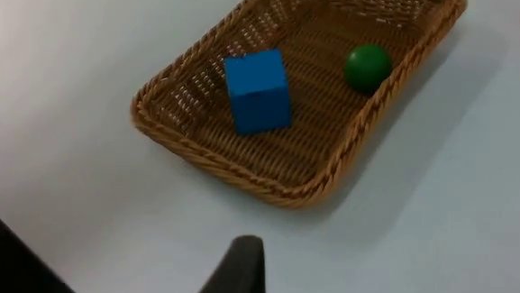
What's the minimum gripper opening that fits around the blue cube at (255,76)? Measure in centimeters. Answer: 4.8 centimeters
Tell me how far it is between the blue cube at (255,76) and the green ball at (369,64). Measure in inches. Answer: 4.2 inches
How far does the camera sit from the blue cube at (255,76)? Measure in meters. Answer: 0.466 meters
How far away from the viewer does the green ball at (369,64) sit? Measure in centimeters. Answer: 49.4 centimeters
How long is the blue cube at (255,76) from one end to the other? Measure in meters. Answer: 0.069 meters
